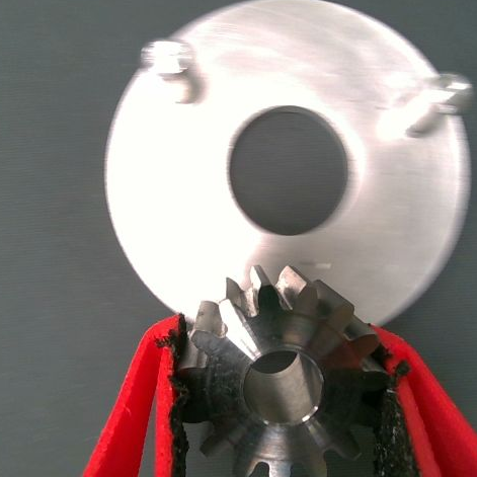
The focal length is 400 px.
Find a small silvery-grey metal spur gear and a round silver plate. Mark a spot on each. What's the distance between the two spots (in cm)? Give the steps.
Small silvery-grey metal spur gear: at (250, 365), depth ≈ 7.4 cm
Round silver plate: at (320, 57), depth ≈ 14.8 cm
Gap across the image ≈ 9.7 cm
Depth gap = 14.8 - 7.4 = 7.4 cm
Straight-line distance = √(gap across the image² + depth gap²) = √(9.7² + 7.4²) = 12.2 cm
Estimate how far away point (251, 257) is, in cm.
14.7
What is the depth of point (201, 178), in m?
0.148
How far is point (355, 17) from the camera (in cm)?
14.8
